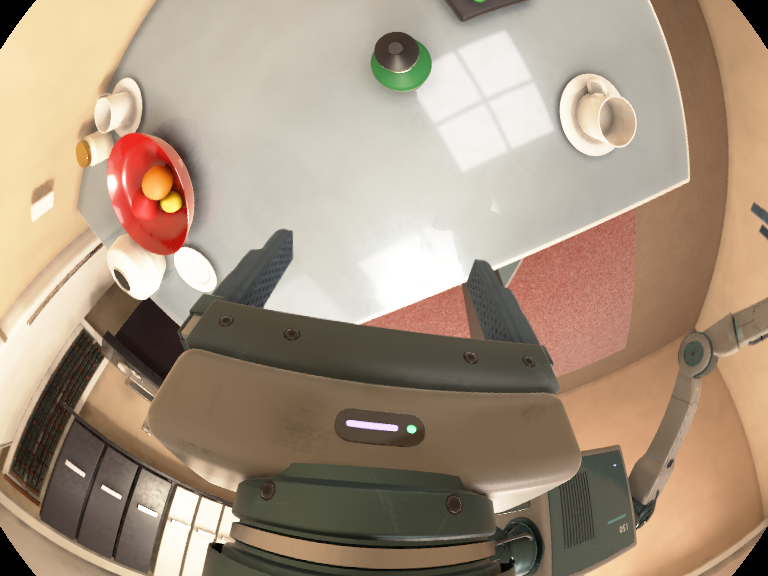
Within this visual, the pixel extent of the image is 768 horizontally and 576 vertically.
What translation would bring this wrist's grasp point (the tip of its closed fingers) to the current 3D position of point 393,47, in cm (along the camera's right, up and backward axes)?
(1.0, 22.0, -3.3)

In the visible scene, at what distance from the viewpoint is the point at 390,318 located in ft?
6.369

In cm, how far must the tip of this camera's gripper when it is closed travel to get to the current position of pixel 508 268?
127.7

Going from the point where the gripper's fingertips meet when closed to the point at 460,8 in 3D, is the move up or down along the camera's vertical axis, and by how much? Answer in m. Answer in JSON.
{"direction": "up", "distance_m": 0.445}

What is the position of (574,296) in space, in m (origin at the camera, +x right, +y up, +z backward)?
(1.379, -0.062, -1.638)

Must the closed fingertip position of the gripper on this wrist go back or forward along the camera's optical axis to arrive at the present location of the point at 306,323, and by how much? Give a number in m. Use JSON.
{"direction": "back", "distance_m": 0.088}

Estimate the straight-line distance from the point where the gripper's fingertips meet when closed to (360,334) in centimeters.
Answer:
9.3

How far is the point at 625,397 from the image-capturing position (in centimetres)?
198.0

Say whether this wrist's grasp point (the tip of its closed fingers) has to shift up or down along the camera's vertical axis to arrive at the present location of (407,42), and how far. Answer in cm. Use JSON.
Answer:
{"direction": "up", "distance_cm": 23.6}

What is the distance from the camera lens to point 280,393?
0.178 feet

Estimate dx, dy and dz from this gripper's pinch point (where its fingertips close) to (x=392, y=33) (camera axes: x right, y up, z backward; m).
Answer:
(0.010, 0.249, -0.034)

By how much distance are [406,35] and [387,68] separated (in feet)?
0.148

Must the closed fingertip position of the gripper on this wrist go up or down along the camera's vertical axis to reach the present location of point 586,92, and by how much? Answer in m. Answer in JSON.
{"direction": "up", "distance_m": 0.366}

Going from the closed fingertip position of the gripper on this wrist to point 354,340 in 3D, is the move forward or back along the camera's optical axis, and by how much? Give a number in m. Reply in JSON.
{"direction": "back", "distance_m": 0.090}

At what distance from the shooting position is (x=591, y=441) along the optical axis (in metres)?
1.947

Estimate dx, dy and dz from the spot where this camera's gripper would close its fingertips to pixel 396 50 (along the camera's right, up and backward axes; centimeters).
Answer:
(1.3, 21.8, -3.5)

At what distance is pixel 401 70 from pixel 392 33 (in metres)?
0.046

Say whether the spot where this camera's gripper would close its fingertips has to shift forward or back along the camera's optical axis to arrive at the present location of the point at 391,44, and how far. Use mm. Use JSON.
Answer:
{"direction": "forward", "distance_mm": 31}

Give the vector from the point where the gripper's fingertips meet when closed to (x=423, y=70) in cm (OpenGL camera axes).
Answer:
(5.7, 29.0, -13.5)

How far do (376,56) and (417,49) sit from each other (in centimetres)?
4.4
